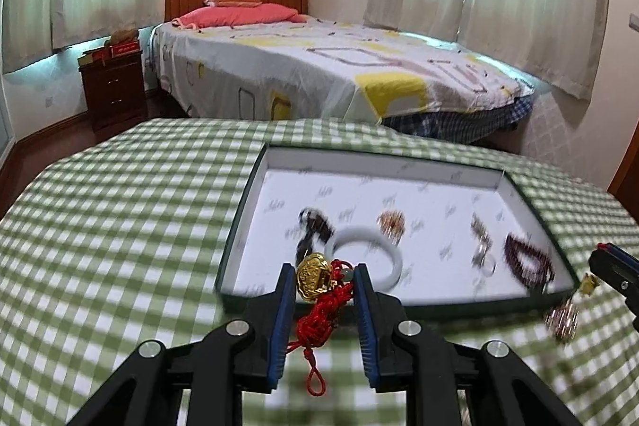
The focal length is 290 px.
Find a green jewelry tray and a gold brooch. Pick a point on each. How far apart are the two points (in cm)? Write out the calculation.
Green jewelry tray: at (231, 256), depth ≈ 21.7 cm
Gold brooch: at (391, 222), depth ≈ 29.0 cm
Difference in the image plane ≈ 14.2 cm
Depth difference = 29.0 - 21.7 = 7.3 cm
Distance = √(difference in the image plane² + depth difference²) = √(14.2² + 7.3²) = 16.0 cm
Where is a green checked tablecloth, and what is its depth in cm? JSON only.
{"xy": [90, 251], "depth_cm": 21.8}
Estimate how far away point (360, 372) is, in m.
0.17
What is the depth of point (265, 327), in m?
0.08
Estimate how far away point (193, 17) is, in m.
1.57
